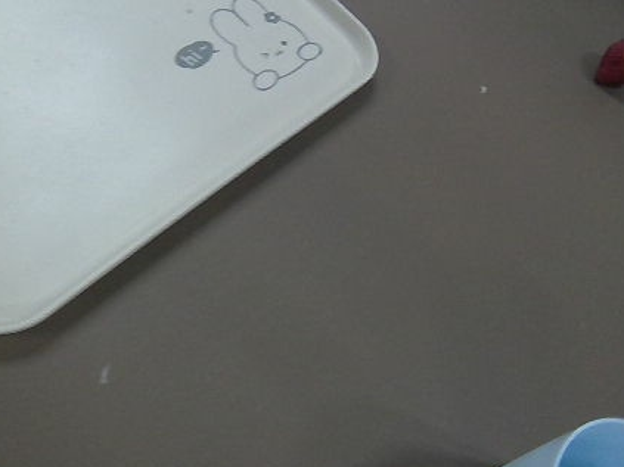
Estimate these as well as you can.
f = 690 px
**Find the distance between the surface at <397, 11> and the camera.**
~482 mm

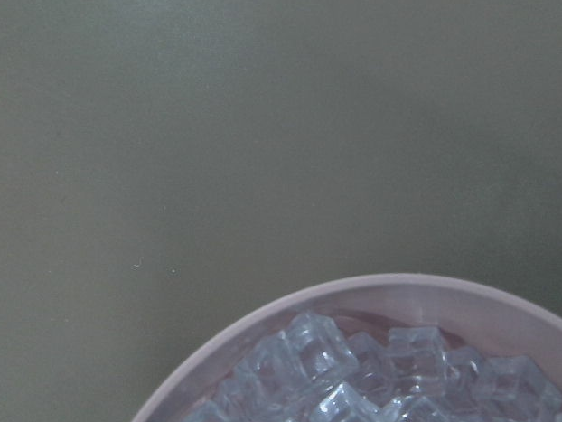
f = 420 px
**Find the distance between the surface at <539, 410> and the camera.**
~161 mm

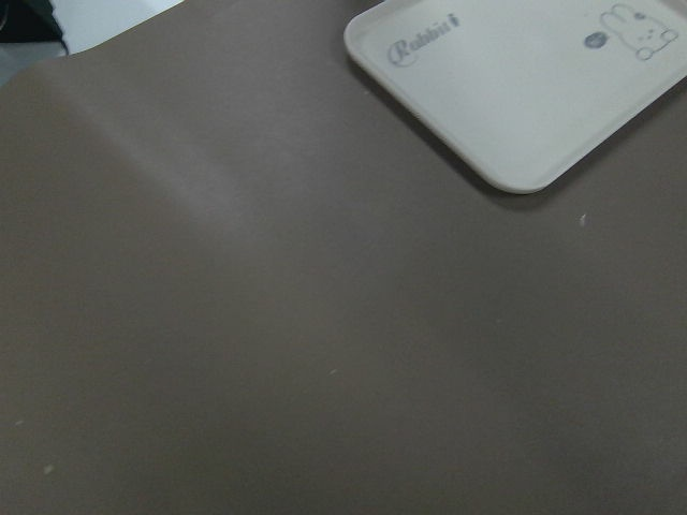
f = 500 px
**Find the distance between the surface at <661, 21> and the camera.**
~474 mm

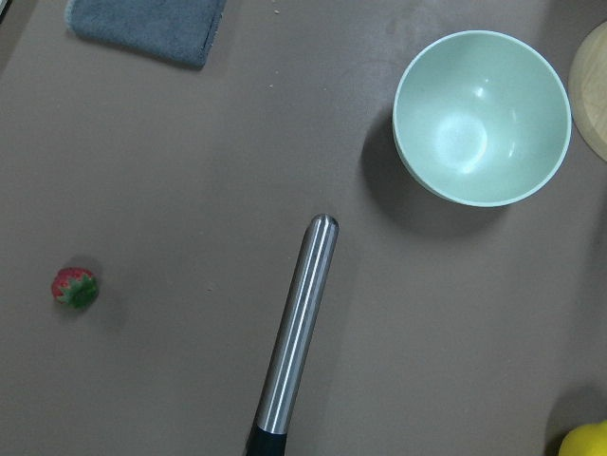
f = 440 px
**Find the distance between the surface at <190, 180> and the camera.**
~370 mm

